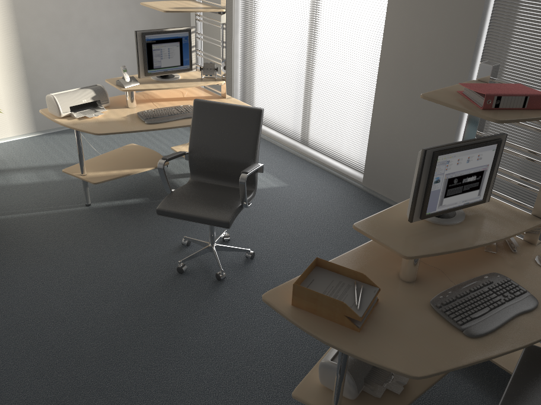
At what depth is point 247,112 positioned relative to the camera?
3.45 m

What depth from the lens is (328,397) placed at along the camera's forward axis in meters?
2.38

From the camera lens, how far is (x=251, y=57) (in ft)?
18.4

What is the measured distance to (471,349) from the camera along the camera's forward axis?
6.70 ft

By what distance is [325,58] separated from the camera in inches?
188

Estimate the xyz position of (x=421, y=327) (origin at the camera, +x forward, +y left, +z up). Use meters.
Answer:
(2.14, -0.62, -0.51)

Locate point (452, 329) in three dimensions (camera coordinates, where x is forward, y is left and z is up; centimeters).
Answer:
(214, -74, -52)

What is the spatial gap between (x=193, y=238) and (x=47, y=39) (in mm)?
2888

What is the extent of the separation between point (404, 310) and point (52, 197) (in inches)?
129

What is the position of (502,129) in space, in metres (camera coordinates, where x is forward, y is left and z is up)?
(3.64, -1.62, 0.51)

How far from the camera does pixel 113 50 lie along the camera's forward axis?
5.69m

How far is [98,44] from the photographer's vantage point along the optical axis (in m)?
5.56

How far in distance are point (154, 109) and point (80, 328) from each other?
1.85 m

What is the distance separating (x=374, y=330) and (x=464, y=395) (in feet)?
3.34

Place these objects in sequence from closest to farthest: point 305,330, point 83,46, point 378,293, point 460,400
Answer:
1. point 305,330
2. point 378,293
3. point 460,400
4. point 83,46

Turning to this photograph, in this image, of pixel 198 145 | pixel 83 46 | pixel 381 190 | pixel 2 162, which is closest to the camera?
pixel 198 145

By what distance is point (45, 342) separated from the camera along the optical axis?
9.80 feet

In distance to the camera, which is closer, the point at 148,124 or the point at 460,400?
the point at 460,400

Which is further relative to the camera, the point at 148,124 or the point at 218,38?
the point at 218,38

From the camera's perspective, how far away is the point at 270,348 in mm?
3010

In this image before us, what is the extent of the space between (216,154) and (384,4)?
185 cm

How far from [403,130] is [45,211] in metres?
2.93

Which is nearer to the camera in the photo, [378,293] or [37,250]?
[378,293]
